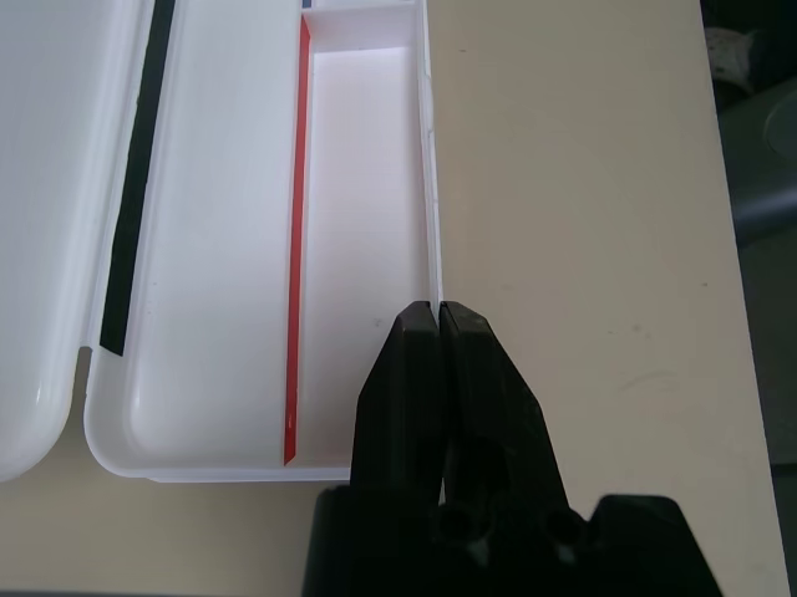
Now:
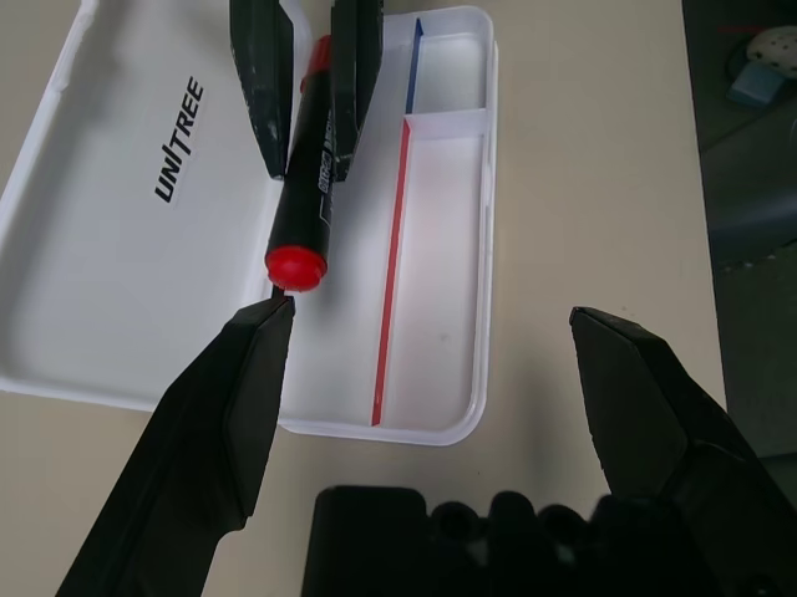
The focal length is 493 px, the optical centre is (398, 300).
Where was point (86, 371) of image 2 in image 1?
out of view
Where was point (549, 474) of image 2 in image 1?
hidden
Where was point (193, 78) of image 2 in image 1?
out of view
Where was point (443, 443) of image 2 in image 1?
hidden
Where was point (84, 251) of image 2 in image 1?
out of view
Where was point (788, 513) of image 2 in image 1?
on the gripper
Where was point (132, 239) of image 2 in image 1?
out of view
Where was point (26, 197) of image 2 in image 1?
out of view
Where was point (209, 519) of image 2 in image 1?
on the gripper
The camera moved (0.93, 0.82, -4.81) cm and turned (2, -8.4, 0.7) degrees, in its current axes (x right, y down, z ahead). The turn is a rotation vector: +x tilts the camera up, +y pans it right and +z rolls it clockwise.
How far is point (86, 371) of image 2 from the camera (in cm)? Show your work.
In image 1: out of view, so can't triangulate
Estimated depth ≈ 14.8 cm
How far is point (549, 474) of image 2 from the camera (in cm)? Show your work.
In image 1: hidden, so can't triangulate
Estimated depth ≈ 16.2 cm
